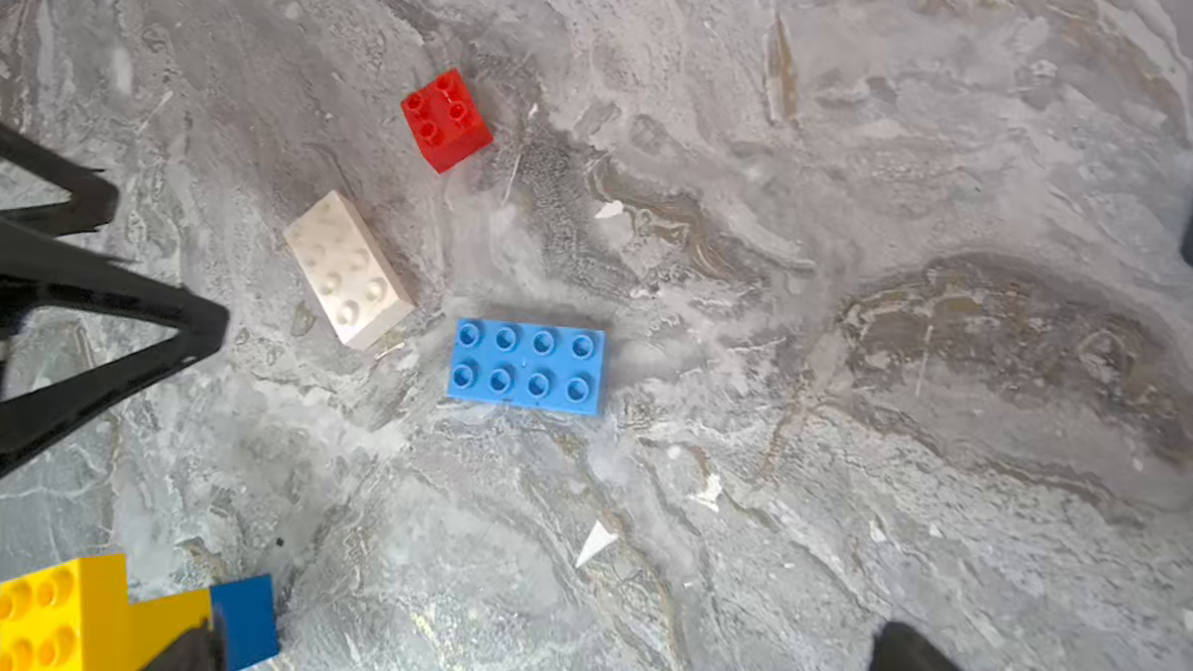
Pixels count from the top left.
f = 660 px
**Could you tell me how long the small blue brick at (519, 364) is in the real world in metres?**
Maybe 0.065 meters.

